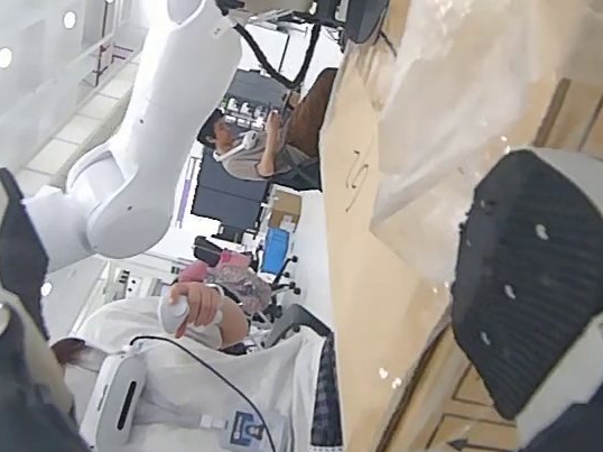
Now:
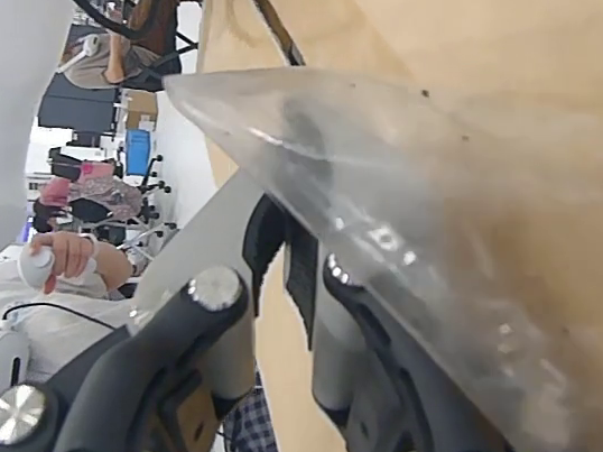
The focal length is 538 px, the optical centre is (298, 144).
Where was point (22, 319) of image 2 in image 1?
[146, 349]
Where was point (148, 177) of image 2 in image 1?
[280, 276]
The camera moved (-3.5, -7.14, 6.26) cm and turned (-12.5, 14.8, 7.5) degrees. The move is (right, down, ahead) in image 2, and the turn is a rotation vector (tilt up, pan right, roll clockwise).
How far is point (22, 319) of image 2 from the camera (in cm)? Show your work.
Match in image 1: (146, 349)
Lens distortion: small
Corrected for the turn = (146, 349) rotated by (12.5, -14.8, -7.5) degrees = (19, 265)
Shift in y = 265 - 319 = -54 px
Pixels from centre = 265 - 144 = 121 px
Depth = (focal length · move down - pixels from centre · move ahead) / shift = (538 · (-7.14) - 121 · 6.26) / (-54) = (-3841.32 - 757.46) / (-54) = -4598.78 / (-54) = 85.2 cm
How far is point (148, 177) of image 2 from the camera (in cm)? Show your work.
Match in image 1: (280, 276)
Lens distortion: small
Corrected for the turn = (280, 276) rotated by (12.5, -14.8, -7.5) degrees = (149, 169)
Shift in y = 169 - 177 = -8 px, too small to triangulate
Estimated depth ≈ 416.7 cm
